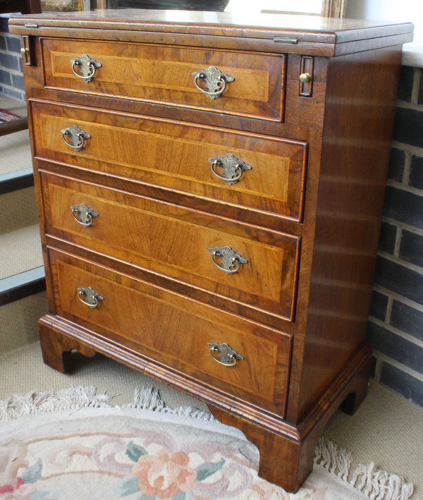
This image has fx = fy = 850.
Query: Distance of the crossbanded drawer front near (179, 156) from camera < 2.8 feet? True or false?
Result: False.
Query: The hinged top near (226, 29) is less than 3 feet from camera, true? True or false?
Result: False.
Query: what depth is the top drawer near (168, 76) at
Roughly is fine.
Result: 5 feet.
Query: Could you estimate how far the brass pull ring near (212, 81) is from the camera? Roughly is fine.
Result: 5 feet.
